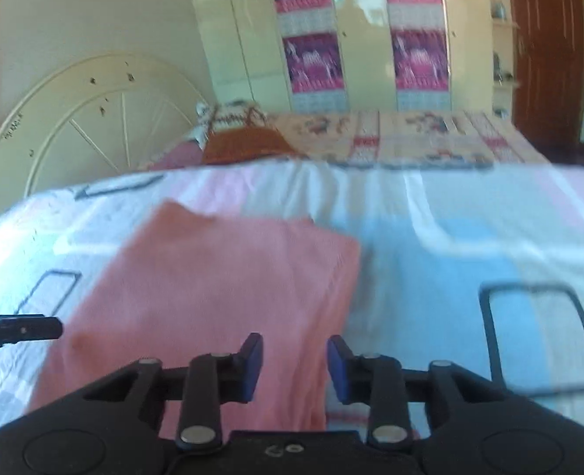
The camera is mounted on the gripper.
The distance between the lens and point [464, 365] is 19 cm.
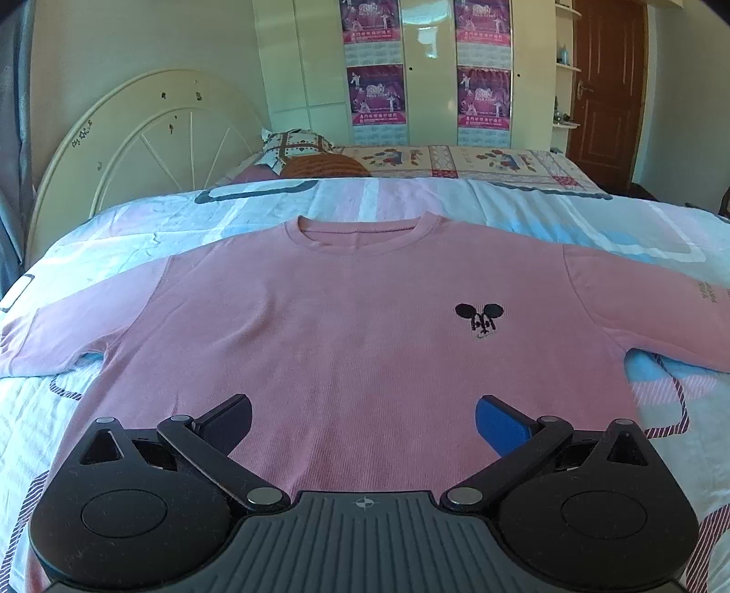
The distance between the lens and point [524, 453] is 8 cm.
